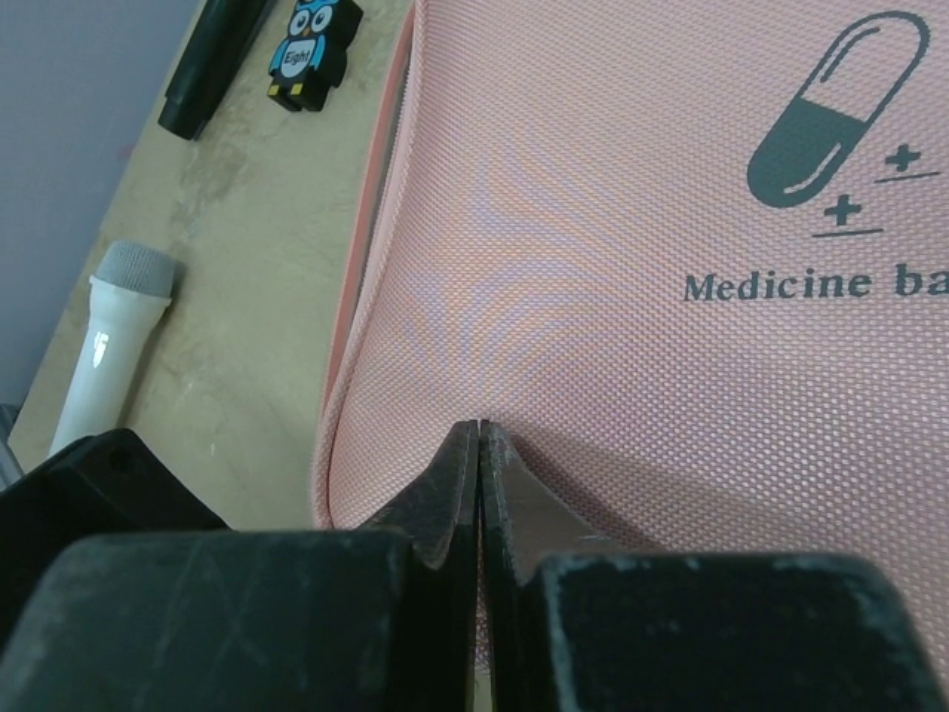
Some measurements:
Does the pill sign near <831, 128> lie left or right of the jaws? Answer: right
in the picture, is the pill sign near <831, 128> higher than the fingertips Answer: yes
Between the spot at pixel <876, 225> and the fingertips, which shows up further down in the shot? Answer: the fingertips
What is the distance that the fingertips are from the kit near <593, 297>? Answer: 4.5 centimeters
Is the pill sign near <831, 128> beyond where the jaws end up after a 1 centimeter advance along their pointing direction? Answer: yes
